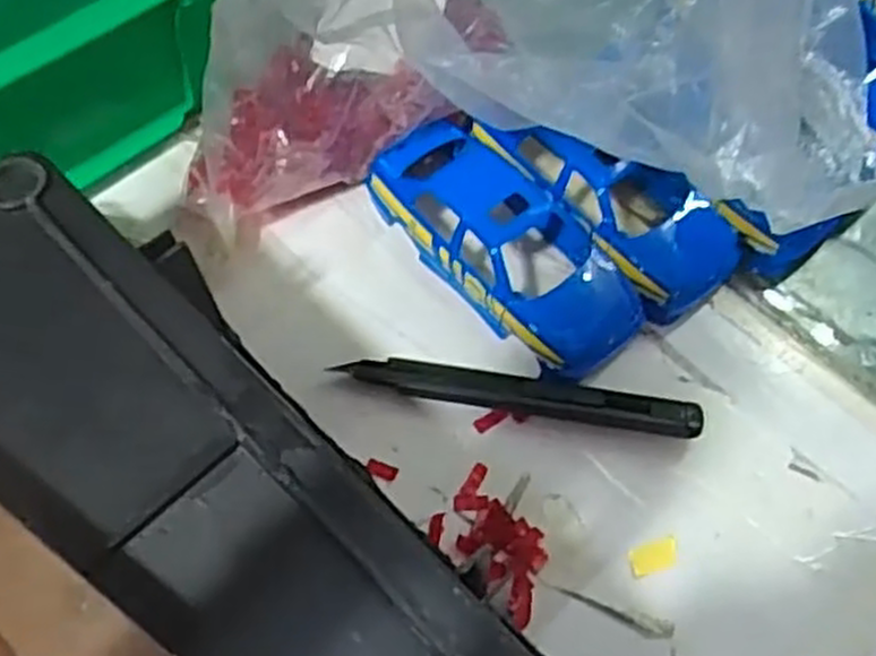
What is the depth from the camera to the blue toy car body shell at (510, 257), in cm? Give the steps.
Opposite edges: (397, 143), (615, 355)
True size across the view ≈ 12.7 cm
Apparent size = √((615 − 397)² + (355 − 143)²) = 304 px
Focal length ≈ 900 px
Distance = focal length × true size ÷ apparent size = 900 × 12.7 ÷ 304 = 37.6 cm
